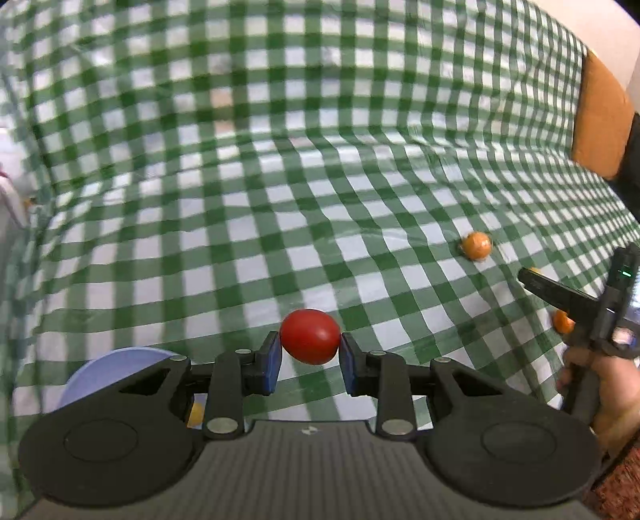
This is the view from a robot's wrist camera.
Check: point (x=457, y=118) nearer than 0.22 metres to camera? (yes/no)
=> no
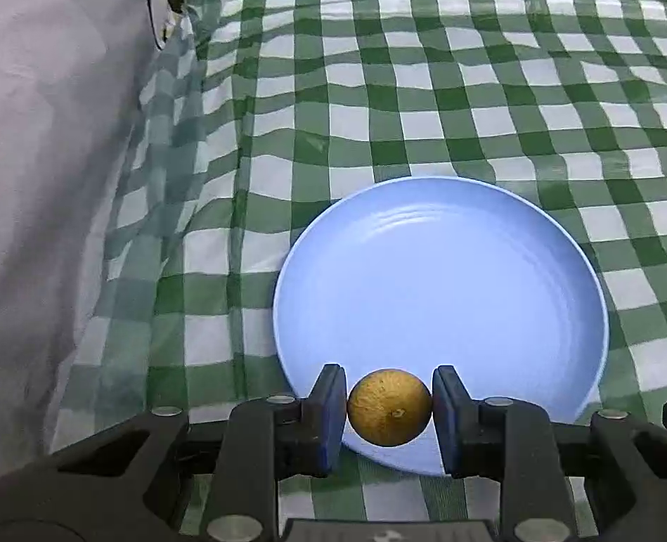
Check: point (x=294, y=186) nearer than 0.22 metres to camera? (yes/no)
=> no
